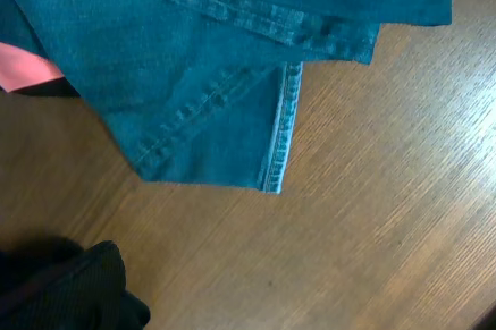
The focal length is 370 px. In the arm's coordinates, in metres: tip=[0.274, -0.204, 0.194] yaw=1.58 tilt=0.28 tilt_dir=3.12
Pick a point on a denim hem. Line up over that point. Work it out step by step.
Denim hem: pixel (272, 170)
Going straight down, the gripper lands at: (297, 134)
Offset right in the picture ~ -0.019 m
Offset up in the picture ~ -0.028 m
Picture right, in the arm's axes = (cos(yaw), sin(yaw)) = (cos(1.58), sin(1.58)) = (-0.009, 1.000)
Picture up, in the arm's axes = (-sin(yaw), cos(yaw)) = (-1.000, -0.009)
Move = offset right * picture right + offset up * picture up = -0.019 * (-0.009, 1.000) + (-0.028) * (-1.000, -0.009) = (0.028, -0.019) m
New position = tip + move = (0.274, -0.204) + (0.028, -0.019) = (0.302, -0.223) m
Distance to move = sqrt(0.028**2 + (-0.019)**2) = 0.034 m
Already lined up (within 0.02 m)? 0.034 >= 0.02, so no
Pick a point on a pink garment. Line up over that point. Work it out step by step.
Pink garment: pixel (20, 70)
Going straight down, the gripper lands at: (297, 134)
Offset right in the picture ~ -0.181 m
Offset up in the picture ~ 0.050 m
Picture right, in the arm's axes = (cos(yaw), sin(yaw)) = (cos(1.58), sin(1.58)) = (-0.009, 1.000)
Picture up, in the arm's axes = (-sin(yaw), cos(yaw)) = (-1.000, -0.009)
Move = offset right * picture right + offset up * picture up = -0.181 * (-0.009, 1.000) + 0.050 * (-1.000, -0.009) = (-0.048, -0.181) m
New position = tip + move = (0.274, -0.204) + (-0.048, -0.181) = (0.226, -0.385) m
Distance to move = sqrt((-0.048)**2 + (-0.181)**2) = 0.187 m
Already lined up (within 0.02 m)? 0.187 >= 0.02, so no
